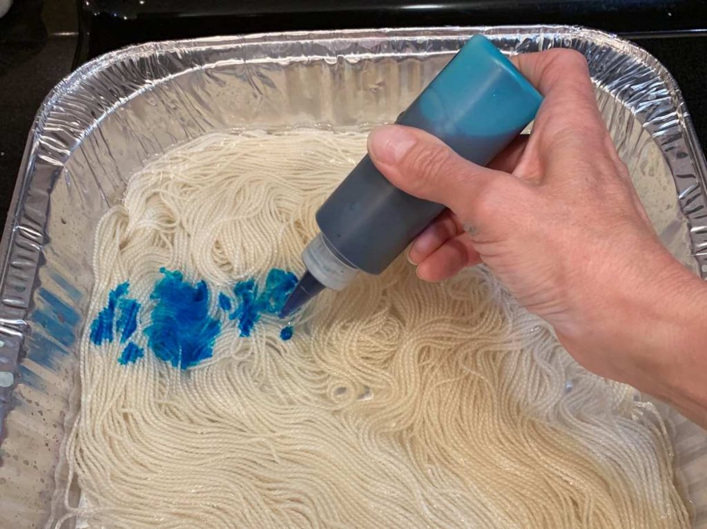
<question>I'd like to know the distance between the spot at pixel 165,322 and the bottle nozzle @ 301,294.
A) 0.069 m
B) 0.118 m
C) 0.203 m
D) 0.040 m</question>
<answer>A</answer>
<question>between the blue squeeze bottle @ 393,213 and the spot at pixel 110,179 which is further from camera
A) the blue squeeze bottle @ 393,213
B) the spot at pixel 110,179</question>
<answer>B</answer>
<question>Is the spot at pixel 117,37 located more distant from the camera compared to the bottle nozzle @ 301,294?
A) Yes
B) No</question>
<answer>A</answer>
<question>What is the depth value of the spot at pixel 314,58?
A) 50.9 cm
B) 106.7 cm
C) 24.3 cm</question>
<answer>A</answer>
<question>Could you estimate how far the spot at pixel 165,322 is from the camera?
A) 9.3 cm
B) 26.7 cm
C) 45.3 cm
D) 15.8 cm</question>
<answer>C</answer>
